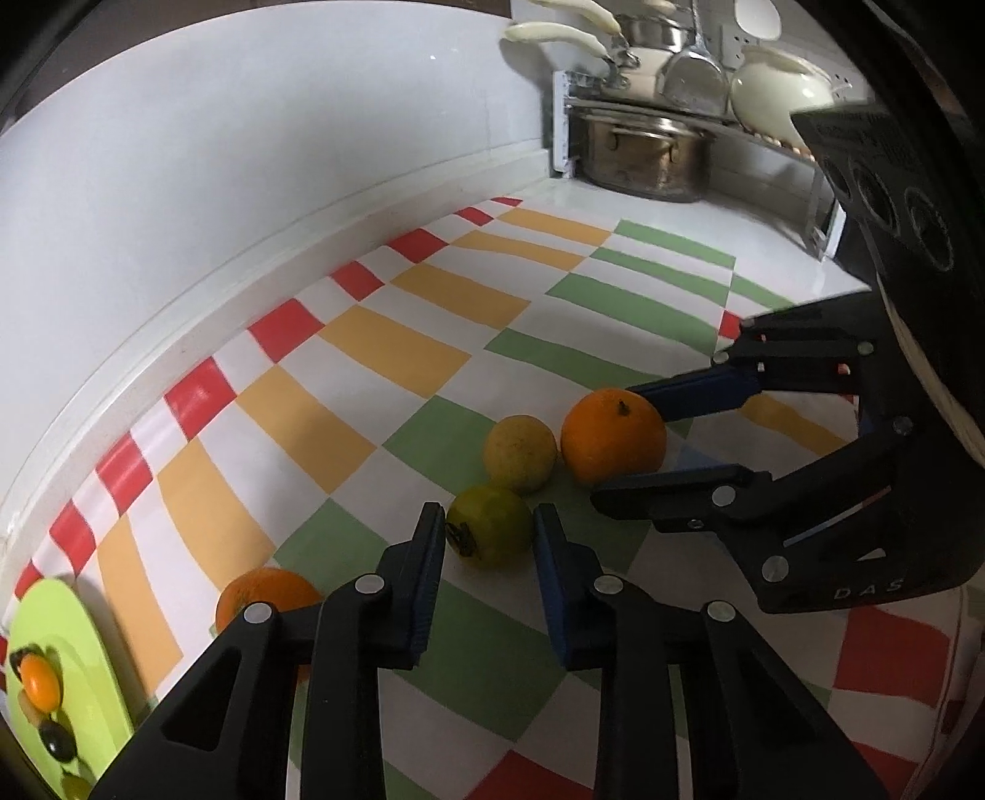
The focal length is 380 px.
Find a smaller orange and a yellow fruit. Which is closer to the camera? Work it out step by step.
Smaller orange: at (267, 594), depth ≈ 9.2 cm
Yellow fruit: at (521, 452), depth ≈ 13.3 cm
Compare the depths: 9.2 < 13.3
Closer to the camera: smaller orange
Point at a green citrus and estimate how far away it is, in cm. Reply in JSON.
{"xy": [489, 532], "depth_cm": 11.0}
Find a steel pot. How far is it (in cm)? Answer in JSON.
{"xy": [644, 160], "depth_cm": 36.0}
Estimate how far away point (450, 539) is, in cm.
12.2
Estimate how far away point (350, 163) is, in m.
0.239
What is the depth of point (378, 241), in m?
0.282
